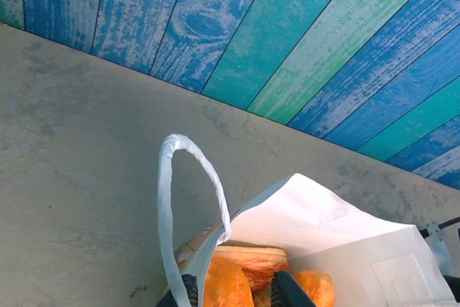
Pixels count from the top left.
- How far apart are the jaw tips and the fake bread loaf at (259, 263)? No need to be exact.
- 229 millimetres.
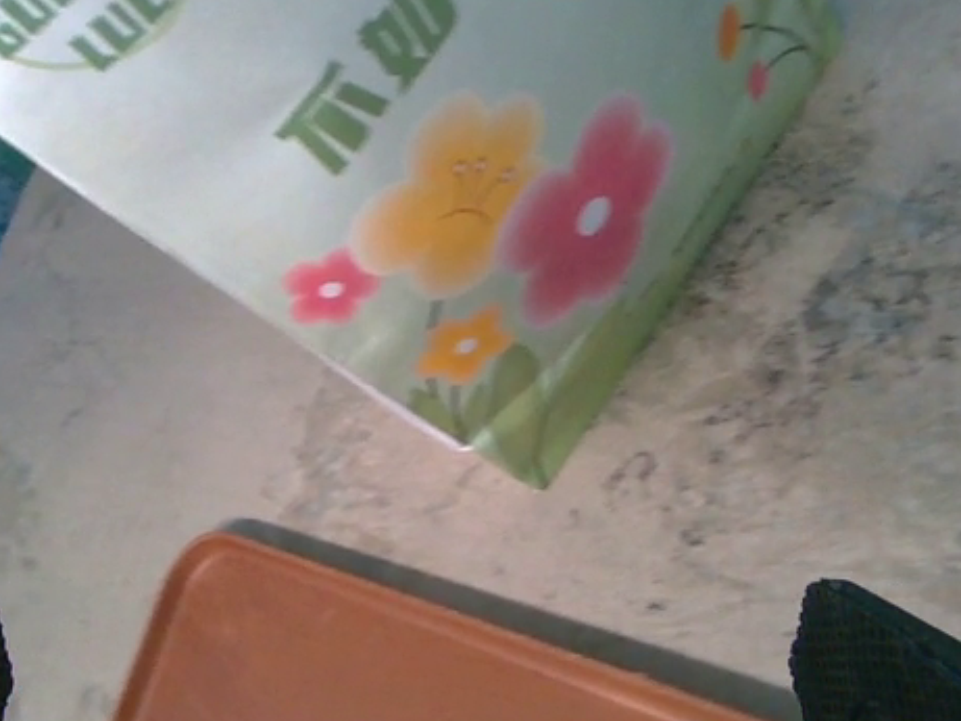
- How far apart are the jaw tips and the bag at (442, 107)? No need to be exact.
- 119 millimetres.
